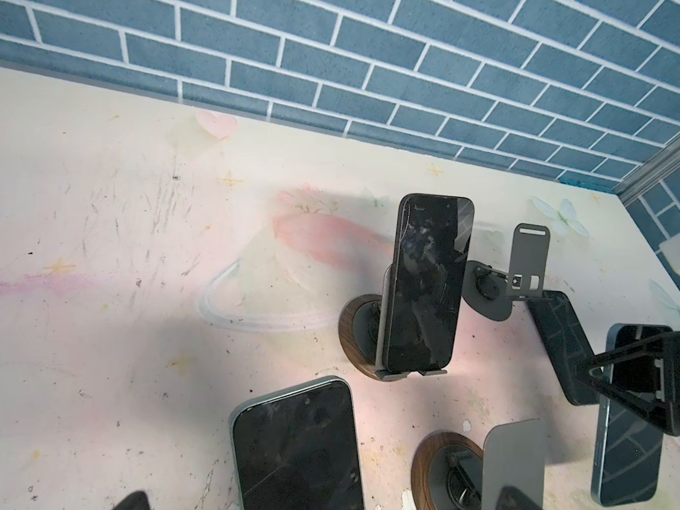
Depth-wise, pixel <120, 272> or pixel <2, 380>: which comes first? Pixel <2, 380>
How much more depth does pixel <671, 38> have than pixel <59, 119> (inches)? 7.2 inches
Is the gap between the camera and pixel <291, 120> smaller than 40 inches? True or false? True
How much distance lies between pixel <120, 272> and pixel <671, 38>, point to point (inches)? 31.2 inches
